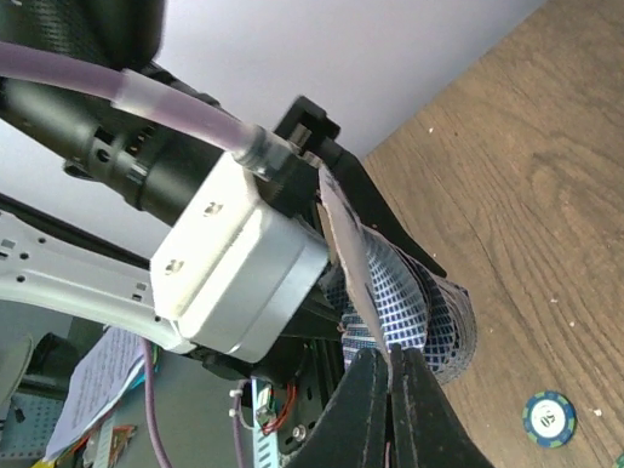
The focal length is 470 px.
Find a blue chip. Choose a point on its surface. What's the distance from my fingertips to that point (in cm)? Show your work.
Where the fingertips would meet: at (389, 375), depth ~ 9.5 cm
Blue chip: at (549, 414), depth ~ 35.8 cm
Ahead = object depth - fingertip depth = 35.8 - 9.5 = 26.3 cm
Right of the fingertips ~ 12.6 cm
Down from the fingertips ~ 12.5 cm
Total distance = sqrt(ahead**2 + right**2 + down**2) = sqrt(26.3**2 + 12.6**2 + 12.5**2) = 31.7 cm
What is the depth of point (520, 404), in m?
0.38
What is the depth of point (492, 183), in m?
0.51
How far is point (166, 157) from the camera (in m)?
0.19
